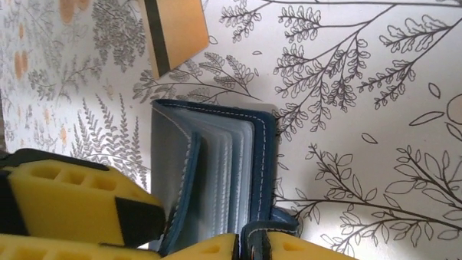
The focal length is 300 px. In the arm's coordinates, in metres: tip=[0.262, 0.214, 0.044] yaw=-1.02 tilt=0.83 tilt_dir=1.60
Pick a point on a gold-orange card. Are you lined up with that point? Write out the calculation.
Gold-orange card: pixel (172, 2)
Where the gripper would land if lowered straight down: (308, 218)
Offset right in the image ≈ -0.083 m
Offset up in the image ≈ 0.104 m
Image right, in the arm's axes = (cos(yaw), sin(yaw)) = (cos(-1.02), sin(-1.02)) = (0.523, -0.852)
Image up, in the arm's axes = (-sin(yaw), cos(yaw)) = (0.852, 0.523)
Move = offset right × image right + offset up × image up = -0.083 × (0.523, -0.852) + 0.104 × (0.852, 0.523) = (0.045, 0.125) m
Goal = tip + move = (0.262, 0.214) + (0.045, 0.125) = (0.307, 0.339) m
Distance to move = √(0.045² + 0.125²) = 0.133 m
Lined up (within 0.02 m)? 0.133 ≥ 0.02, so no
